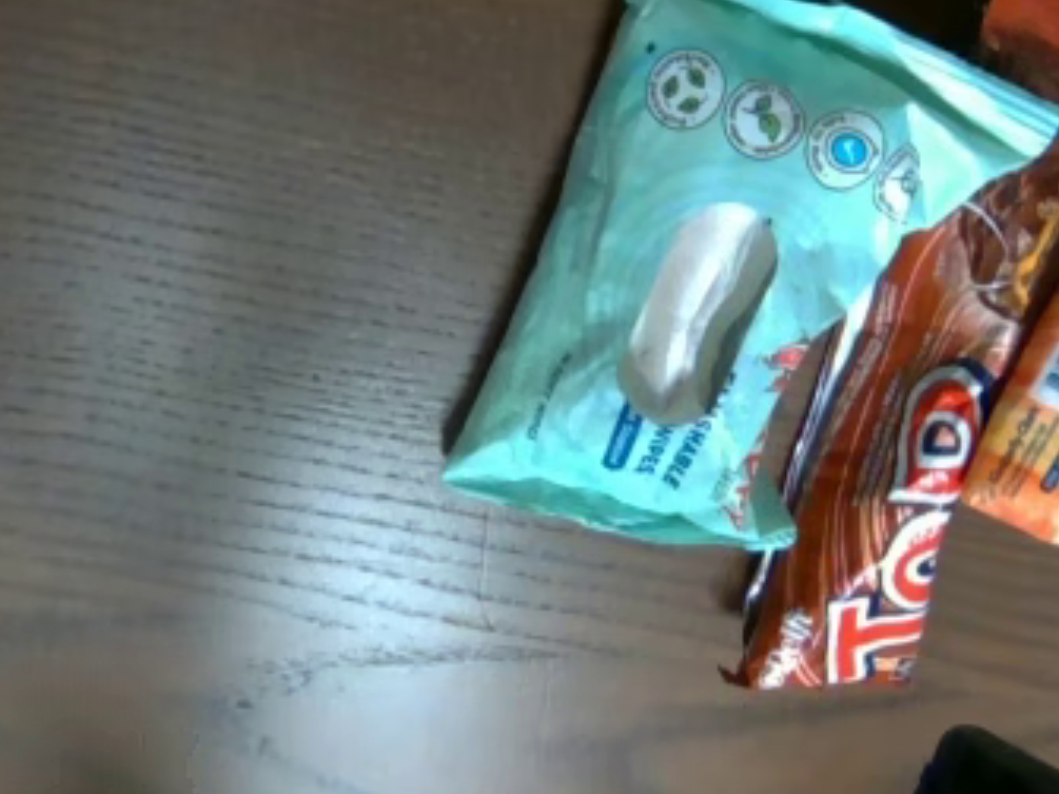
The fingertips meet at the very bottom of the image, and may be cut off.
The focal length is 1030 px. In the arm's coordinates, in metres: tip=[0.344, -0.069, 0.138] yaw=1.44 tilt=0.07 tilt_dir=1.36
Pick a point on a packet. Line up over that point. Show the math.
Packet: pixel (788, 134)
Going straight down, the gripper lands at: (373, 274)
Error right in the picture ≈ 0.072 m
Error up in the picture ≈ 0.038 m
Picture right, in the arm's axes = (cos(yaw), sin(yaw)) = (cos(1.44), sin(1.44)) = (0.130, 0.991)
Picture up, in the arm's axes = (-sin(yaw), cos(yaw)) = (-0.991, 0.130)
Move = error right × picture right + error up × picture up = 0.072 × (0.130, 0.991) + 0.038 × (-0.991, 0.130) = (-0.028, 0.076) m
Goal = tip + move = (0.344, -0.069) + (-0.028, 0.076) = (0.316, 0.007) m
Distance to move = √((-0.028)² + 0.076²) = 0.081 m
Lined up before moving (within 0.02 m)? 0.081 ≥ 0.02, so no
